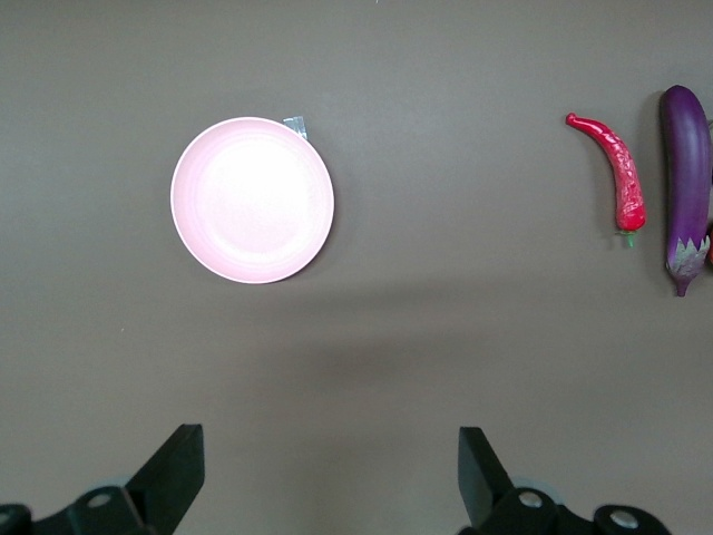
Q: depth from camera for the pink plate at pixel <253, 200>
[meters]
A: 0.533
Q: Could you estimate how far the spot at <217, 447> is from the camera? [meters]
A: 0.597
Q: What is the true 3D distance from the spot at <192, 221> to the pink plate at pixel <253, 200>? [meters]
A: 0.079
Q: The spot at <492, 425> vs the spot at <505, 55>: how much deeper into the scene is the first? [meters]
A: 0.079
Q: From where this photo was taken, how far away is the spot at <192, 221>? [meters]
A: 0.528
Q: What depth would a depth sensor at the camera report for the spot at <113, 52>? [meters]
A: 0.511
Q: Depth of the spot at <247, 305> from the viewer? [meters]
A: 0.561
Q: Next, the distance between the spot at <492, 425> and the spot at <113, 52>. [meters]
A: 0.669
